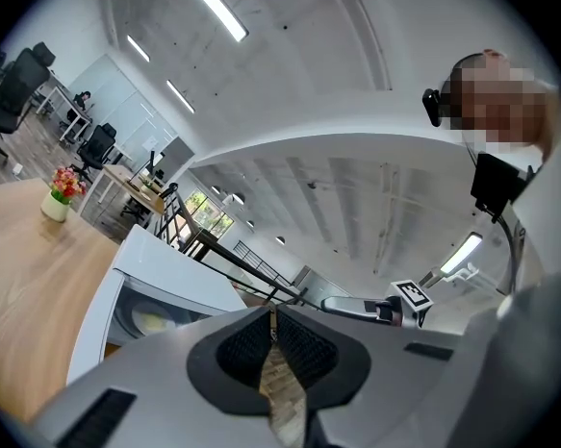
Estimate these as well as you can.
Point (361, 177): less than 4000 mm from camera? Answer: yep
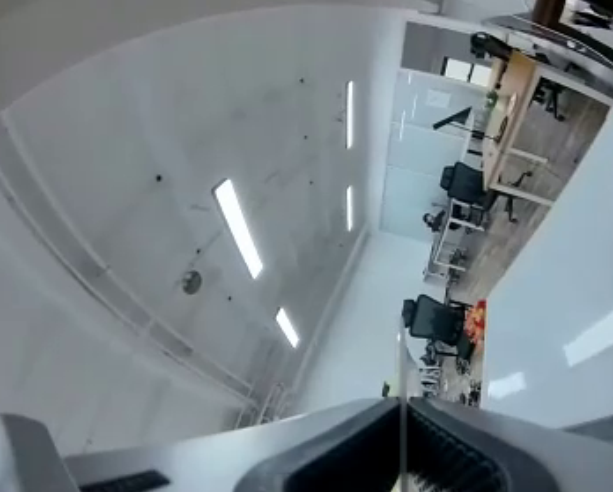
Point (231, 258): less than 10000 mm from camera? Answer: yep
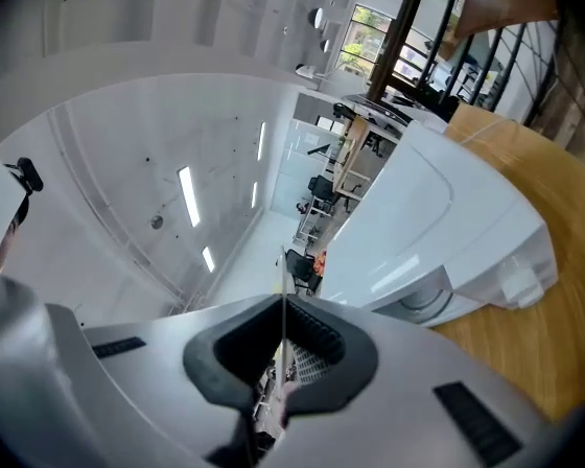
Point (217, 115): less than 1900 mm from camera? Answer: nope
